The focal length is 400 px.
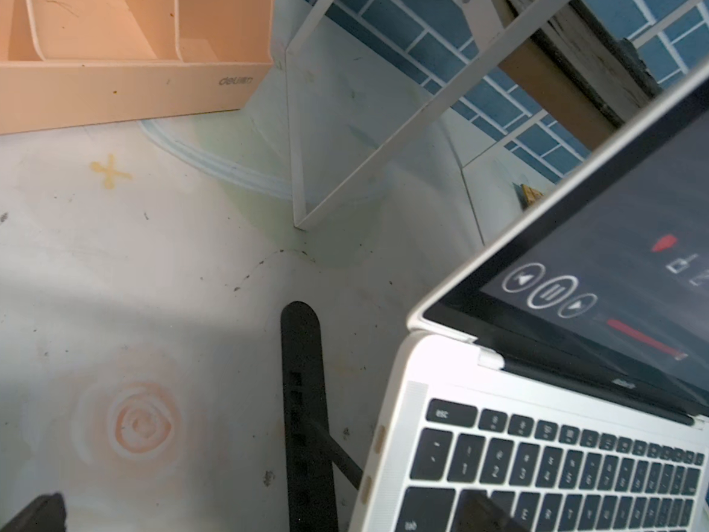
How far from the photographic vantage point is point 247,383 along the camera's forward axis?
0.221 meters

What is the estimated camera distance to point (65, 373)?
15.6 cm

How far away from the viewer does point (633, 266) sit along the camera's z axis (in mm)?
148

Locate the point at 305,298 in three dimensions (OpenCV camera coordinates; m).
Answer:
(-0.036, 0.021, 0.281)

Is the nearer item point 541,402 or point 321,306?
point 541,402

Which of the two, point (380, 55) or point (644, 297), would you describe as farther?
point (380, 55)

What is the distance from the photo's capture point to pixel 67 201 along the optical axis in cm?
18.4

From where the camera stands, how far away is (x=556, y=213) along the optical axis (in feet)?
0.395

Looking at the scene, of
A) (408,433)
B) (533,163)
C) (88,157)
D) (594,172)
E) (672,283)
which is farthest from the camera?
(533,163)

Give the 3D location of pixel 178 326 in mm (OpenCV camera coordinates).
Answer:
(-96, 31, 204)

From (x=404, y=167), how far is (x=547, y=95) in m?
0.232

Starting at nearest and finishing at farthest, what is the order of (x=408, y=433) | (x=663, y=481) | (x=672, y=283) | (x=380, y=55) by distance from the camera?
(x=408, y=433), (x=672, y=283), (x=663, y=481), (x=380, y=55)

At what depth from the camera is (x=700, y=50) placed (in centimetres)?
71.1

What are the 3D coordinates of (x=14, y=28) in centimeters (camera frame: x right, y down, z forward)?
(-15.5, -10.3, 15.4)

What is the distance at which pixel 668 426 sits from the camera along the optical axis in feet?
0.885

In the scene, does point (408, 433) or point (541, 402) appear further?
point (541, 402)

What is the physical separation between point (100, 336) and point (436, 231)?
13.91 inches

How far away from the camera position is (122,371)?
0.572 feet

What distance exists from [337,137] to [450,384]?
302 mm

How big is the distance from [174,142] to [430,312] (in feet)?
0.673

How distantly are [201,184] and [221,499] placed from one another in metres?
0.176

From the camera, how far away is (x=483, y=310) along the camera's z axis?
0.473 ft

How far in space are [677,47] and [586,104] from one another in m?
0.581
